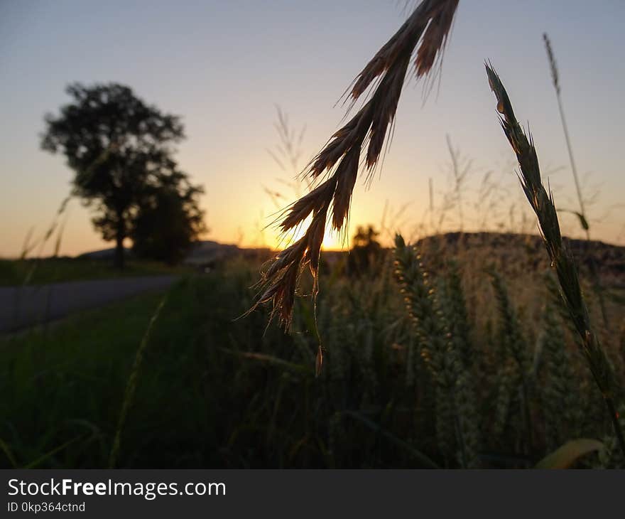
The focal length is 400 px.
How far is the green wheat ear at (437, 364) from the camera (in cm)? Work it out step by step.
Edges: (400, 235), (462, 468)
Physical span ≈ 18.0 cm
Span in pixels = sqrt((462 - 400)^2 + (468 - 235)^2) = 241 px
Distance from the camera = focal length * physical span / span in pixels = 400 * 18.0 / 241 = 29.9 cm
